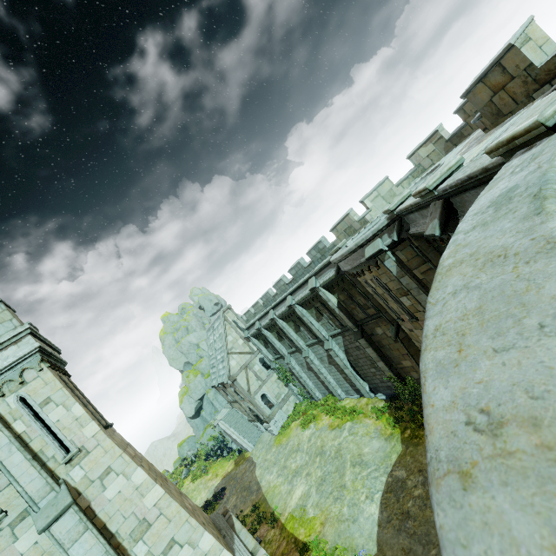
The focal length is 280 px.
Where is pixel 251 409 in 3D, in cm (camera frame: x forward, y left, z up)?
(3055, 291, -1446)

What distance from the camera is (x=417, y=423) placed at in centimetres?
1595

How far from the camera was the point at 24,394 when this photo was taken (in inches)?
339

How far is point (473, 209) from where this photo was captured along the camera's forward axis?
2904 millimetres

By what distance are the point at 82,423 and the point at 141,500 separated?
3045mm

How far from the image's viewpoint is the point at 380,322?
17.3m

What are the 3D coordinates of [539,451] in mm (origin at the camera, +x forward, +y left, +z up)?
(729, -685, -454)

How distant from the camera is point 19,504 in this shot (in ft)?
25.3

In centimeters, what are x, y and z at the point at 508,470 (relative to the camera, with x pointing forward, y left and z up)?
(75, -62, -52)

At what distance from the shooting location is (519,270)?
4.70 ft

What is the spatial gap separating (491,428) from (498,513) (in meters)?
0.25

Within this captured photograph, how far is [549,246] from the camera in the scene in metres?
1.41

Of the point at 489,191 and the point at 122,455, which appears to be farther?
the point at 122,455

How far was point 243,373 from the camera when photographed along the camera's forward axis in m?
29.6

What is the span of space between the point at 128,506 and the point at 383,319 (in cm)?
1460

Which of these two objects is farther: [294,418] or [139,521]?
[294,418]

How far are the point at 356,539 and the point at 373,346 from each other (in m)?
9.73

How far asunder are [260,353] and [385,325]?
17399 mm

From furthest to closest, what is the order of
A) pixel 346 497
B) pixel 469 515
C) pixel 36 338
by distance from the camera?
pixel 346 497 > pixel 36 338 > pixel 469 515

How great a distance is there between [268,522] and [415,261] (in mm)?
19441

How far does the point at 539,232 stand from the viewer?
62.4 inches

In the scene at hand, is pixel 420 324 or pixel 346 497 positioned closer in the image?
pixel 420 324

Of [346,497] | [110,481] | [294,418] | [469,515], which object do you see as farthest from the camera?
[294,418]
